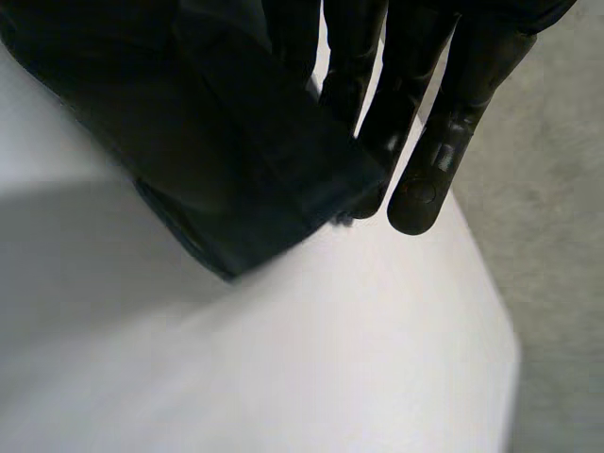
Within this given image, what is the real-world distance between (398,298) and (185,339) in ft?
0.78

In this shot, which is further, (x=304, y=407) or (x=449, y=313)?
(x=449, y=313)

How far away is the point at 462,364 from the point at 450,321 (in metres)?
0.05

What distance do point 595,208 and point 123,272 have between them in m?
0.62

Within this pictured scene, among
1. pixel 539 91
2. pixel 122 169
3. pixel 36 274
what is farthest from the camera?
pixel 539 91

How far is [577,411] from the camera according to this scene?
23.84 inches

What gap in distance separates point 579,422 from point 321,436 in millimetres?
615

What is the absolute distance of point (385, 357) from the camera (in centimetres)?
31.7

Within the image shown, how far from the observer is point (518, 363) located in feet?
1.96

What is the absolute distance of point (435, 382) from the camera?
36.9 centimetres

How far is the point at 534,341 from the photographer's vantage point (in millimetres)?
618

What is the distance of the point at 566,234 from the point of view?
1.824ft

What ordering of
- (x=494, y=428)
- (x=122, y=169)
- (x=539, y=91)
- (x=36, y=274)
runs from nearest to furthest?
(x=36, y=274) → (x=122, y=169) → (x=494, y=428) → (x=539, y=91)

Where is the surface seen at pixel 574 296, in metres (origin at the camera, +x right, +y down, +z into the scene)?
(0.426, 0.114, 0.569)

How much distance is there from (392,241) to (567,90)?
0.36 metres

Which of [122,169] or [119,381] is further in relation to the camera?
[122,169]

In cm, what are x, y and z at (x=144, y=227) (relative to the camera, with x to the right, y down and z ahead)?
(-8.0, 0.2, 19.3)

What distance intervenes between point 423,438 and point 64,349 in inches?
11.65

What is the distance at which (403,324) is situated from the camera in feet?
1.18

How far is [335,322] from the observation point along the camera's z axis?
283mm

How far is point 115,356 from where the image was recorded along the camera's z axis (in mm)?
163

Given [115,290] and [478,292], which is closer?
[115,290]

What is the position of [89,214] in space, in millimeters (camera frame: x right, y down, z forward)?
(-99, -4, 175)
